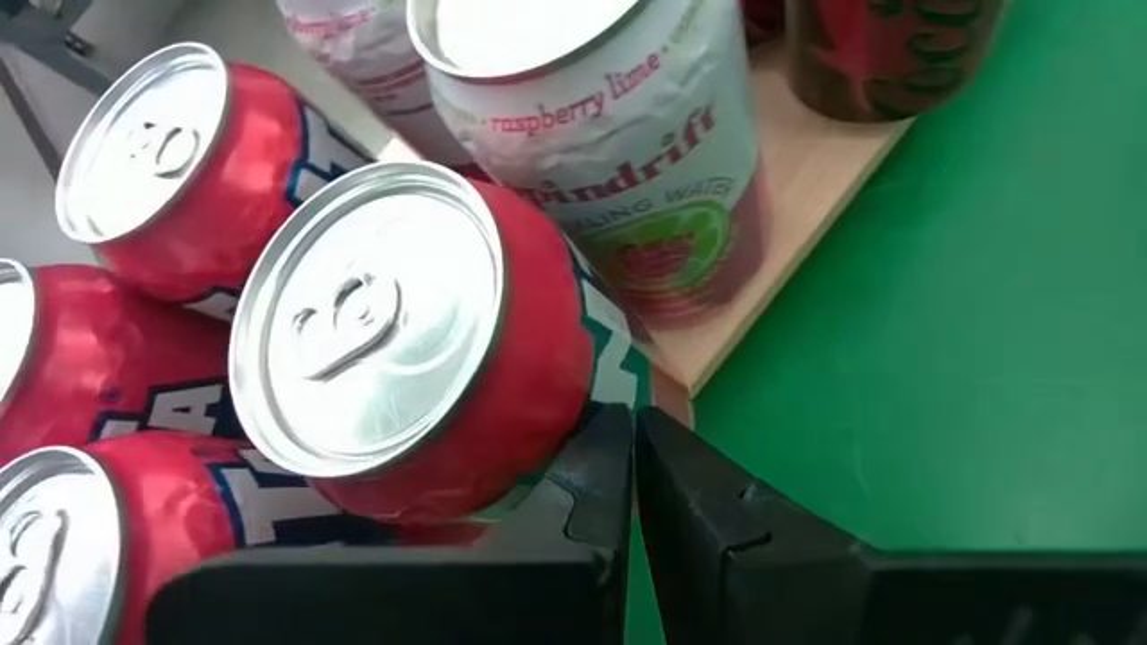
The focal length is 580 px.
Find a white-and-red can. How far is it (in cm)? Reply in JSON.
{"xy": [432, 343], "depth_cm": 8.7}
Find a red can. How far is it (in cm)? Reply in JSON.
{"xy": [113, 359], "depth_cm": 13.4}
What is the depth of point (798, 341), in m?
0.23
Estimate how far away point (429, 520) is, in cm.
9.5
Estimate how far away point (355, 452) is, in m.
0.08
